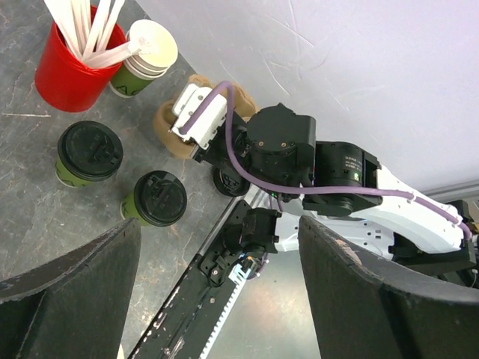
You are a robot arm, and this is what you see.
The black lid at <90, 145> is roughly nine centimetres across.
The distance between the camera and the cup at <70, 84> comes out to forty-nine centimetres.
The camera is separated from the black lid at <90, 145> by forty-six centimetres.
